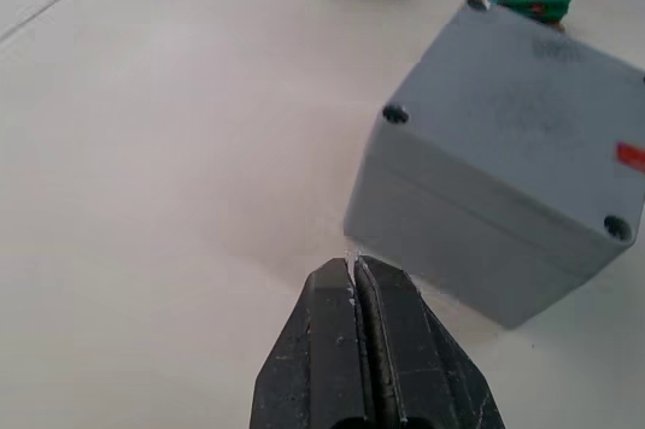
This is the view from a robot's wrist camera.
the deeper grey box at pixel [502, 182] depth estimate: 0.118 m.
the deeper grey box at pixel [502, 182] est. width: 0.069 m.
